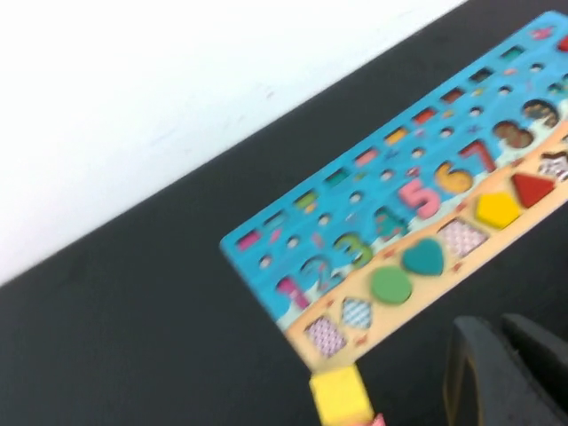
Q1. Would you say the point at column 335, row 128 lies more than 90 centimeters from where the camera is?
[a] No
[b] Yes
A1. a

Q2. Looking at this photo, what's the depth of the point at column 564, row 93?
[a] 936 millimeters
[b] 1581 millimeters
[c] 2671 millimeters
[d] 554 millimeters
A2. d

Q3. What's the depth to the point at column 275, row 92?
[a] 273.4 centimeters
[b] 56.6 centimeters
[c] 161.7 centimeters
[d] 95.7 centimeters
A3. b

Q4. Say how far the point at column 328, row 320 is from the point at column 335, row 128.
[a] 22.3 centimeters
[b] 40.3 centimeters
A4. a

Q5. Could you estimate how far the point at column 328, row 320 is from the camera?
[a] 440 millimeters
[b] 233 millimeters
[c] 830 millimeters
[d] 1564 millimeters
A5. a

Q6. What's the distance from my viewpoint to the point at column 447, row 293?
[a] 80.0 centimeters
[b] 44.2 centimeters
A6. b

